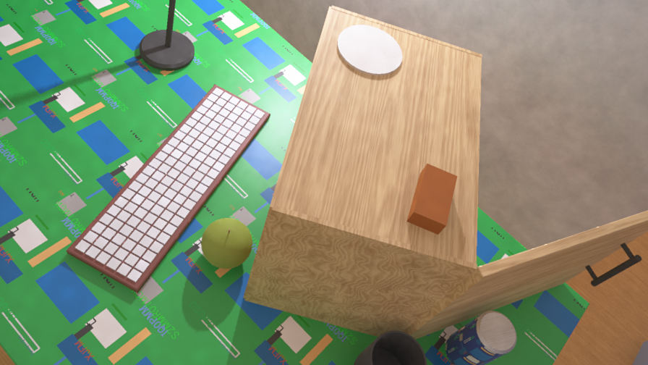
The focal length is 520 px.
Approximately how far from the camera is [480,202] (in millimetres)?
1484

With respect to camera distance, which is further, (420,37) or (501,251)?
(501,251)

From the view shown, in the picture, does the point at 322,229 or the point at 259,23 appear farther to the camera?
the point at 259,23

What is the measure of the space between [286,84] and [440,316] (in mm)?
599

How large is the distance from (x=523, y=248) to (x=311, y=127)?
1.906 feet

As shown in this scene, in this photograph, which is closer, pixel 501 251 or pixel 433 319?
pixel 433 319

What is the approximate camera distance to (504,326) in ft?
2.632

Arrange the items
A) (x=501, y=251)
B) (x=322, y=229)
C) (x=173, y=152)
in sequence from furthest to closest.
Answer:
1. (x=501, y=251)
2. (x=173, y=152)
3. (x=322, y=229)

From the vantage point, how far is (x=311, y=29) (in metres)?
1.572

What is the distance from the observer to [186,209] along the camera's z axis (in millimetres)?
901

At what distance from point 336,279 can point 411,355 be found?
0.647 feet

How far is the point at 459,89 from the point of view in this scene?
2.602 ft

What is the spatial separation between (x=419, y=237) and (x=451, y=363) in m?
0.351

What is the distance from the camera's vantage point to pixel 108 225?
856 mm

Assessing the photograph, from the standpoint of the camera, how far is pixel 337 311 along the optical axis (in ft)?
2.692

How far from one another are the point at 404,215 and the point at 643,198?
775 mm

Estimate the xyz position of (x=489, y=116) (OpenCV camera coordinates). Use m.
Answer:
(0.412, -0.164, 1.301)

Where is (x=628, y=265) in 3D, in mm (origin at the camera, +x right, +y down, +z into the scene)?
(487, 133, 840)

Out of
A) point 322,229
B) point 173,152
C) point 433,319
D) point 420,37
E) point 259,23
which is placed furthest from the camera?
point 259,23

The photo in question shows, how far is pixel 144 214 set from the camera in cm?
87.8

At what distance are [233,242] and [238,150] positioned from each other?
228 mm

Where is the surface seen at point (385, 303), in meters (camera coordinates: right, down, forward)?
(0.088, 0.174, 0.759)

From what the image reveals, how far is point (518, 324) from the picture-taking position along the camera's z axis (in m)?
0.950
